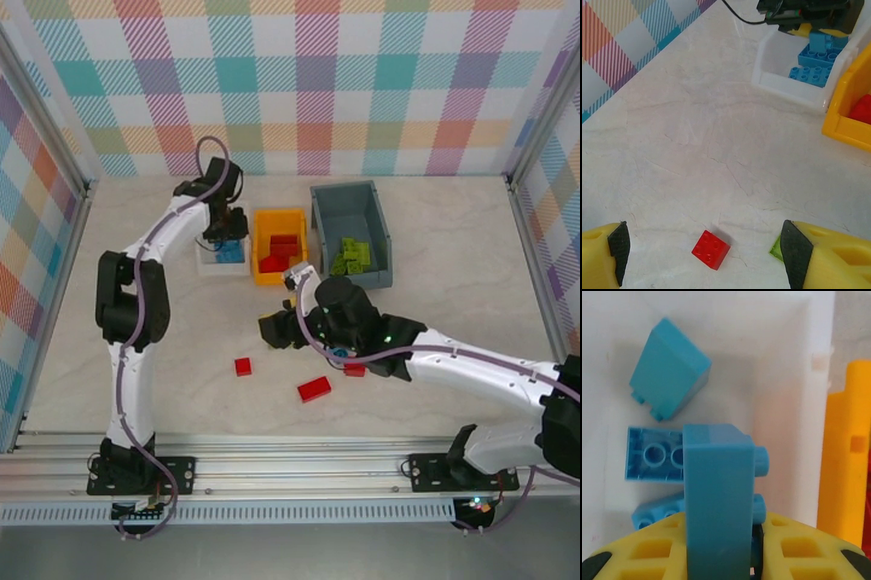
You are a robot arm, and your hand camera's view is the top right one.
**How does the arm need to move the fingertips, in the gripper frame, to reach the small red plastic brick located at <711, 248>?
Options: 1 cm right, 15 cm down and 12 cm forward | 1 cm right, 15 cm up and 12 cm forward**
1 cm right, 15 cm down and 12 cm forward

